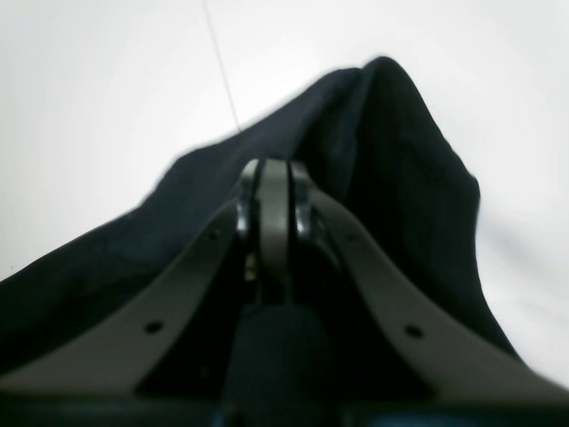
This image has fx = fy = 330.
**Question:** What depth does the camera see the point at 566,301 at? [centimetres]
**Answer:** 17 centimetres

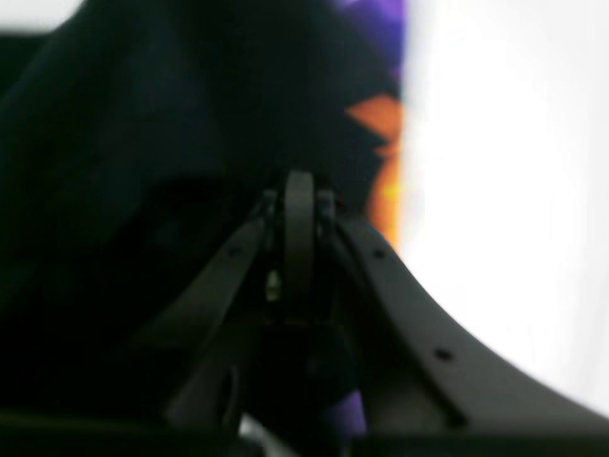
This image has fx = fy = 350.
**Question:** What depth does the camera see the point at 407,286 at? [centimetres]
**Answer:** 7 centimetres

